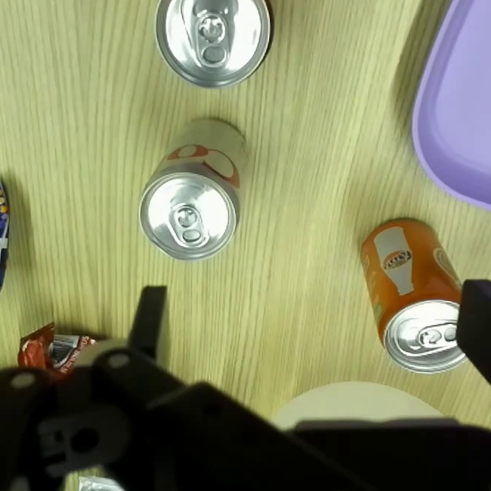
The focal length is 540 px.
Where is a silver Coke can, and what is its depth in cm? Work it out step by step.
Pixel: (189, 209)
Opposite edges: (147, 184), (238, 194)
Size in the image = √((238 − 147)² + (194 − 184)²) = 92 px
Actual size ≈ 4.9 cm
Distance = focal length × actual size ÷ size in the image = 540 × 4.9 ÷ 92 = 28.8 cm
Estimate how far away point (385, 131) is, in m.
0.36
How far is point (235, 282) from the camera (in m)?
0.44
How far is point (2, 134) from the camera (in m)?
0.40
